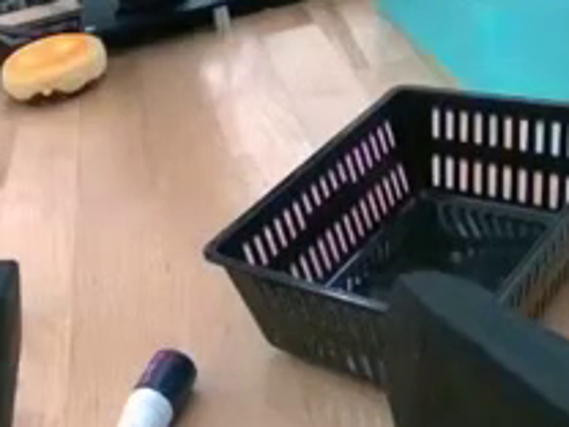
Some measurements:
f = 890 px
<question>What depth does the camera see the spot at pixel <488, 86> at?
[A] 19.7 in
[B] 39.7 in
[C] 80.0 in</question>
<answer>A</answer>
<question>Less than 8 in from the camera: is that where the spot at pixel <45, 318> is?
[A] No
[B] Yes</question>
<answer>A</answer>
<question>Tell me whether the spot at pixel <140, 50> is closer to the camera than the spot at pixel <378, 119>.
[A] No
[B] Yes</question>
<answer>A</answer>
